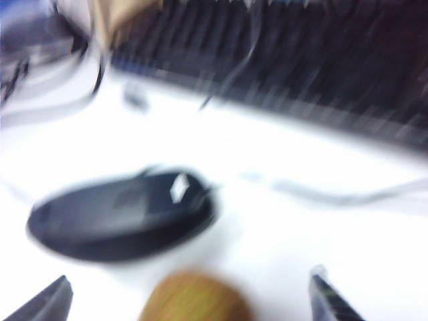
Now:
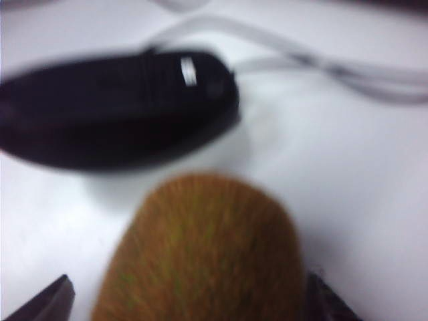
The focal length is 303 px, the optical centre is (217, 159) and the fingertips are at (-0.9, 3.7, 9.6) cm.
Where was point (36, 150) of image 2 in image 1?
[73, 252]
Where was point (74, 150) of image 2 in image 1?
[100, 251]
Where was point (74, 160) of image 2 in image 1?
[100, 257]
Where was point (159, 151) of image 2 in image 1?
[159, 247]
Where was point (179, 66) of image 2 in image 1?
[167, 186]
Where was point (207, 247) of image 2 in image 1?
out of view
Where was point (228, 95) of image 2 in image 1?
[205, 206]
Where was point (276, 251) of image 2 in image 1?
out of view
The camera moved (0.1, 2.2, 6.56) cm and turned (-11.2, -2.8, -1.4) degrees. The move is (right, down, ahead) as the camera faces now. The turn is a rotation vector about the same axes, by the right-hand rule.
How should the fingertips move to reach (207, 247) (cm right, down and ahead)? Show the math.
In image 1: out of view, so can't triangulate
Estimated depth ≈ 7.0 cm
Right of the camera = (x - centre x) * depth / focal length = (207 - 217) * 7.0 / 303 = -0.2 cm
Down from the camera = (y - centre y) * depth / focal length = (247 - 159) * 7.0 / 303 = 2.0 cm
From the fingertips = (right, down, depth) - fingertips = (-0.2, 2.0, 7.0) - (-0.9, 3.7, 9.6) = (0.7, -1.7, -2.6) cm
Between the fingers? no
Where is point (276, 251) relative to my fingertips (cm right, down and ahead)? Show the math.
In image 1: out of view, so can't triangulate
Estimated depth ≈ 7.8 cm
Right of the camera = (x - centre x) * depth / focal length = (276 - 217) * 7.8 / 303 = 1.5 cm
Down from the camera = (y - centre y) * depth / focal length = (251 - 159) * 7.8 / 303 = 2.4 cm
From the fingertips = (right, down, depth) - fingertips = (1.5, 2.4, 7.8) - (-0.9, 3.7, 9.6) = (2.4, -1.3, -1.8) cm
Between the fingers? no
